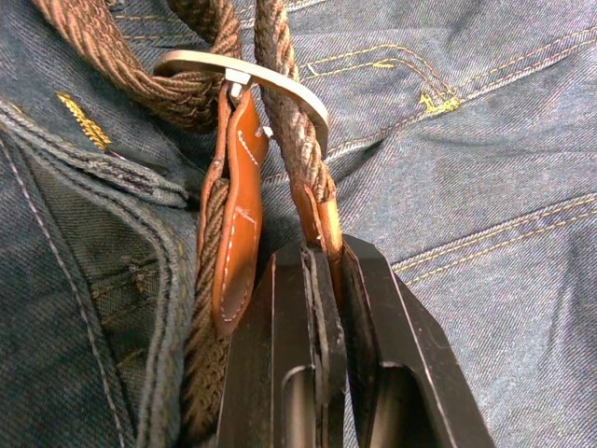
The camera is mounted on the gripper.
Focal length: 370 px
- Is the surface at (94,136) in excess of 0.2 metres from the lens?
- no
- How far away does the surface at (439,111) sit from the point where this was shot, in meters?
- Somewhere near 0.155 metres.
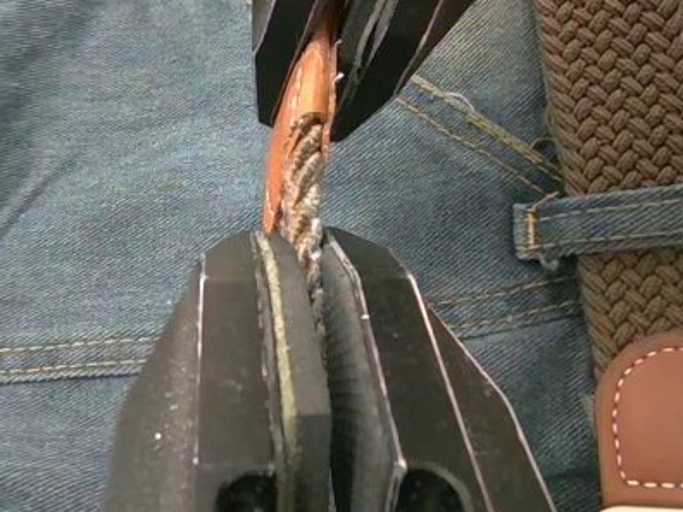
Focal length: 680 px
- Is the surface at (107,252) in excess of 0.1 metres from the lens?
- yes
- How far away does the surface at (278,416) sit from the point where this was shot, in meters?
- Somewhere near 0.061 metres.
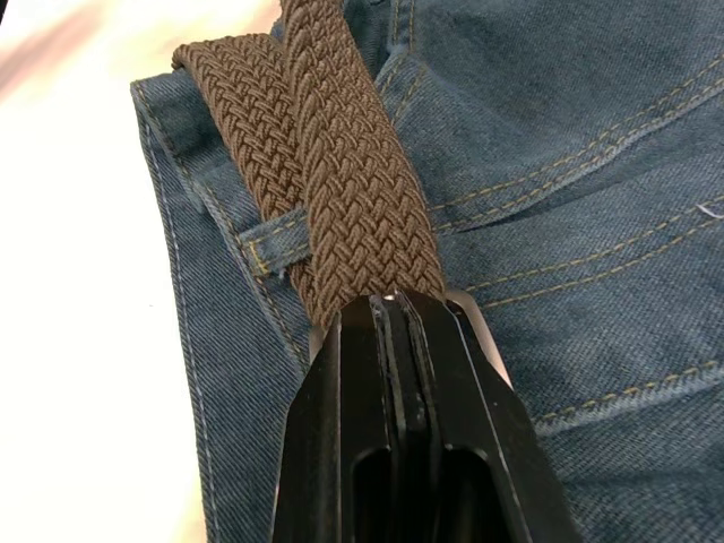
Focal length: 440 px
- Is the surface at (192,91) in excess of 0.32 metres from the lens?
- no
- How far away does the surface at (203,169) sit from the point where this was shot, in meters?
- Somewhere near 0.137 metres.
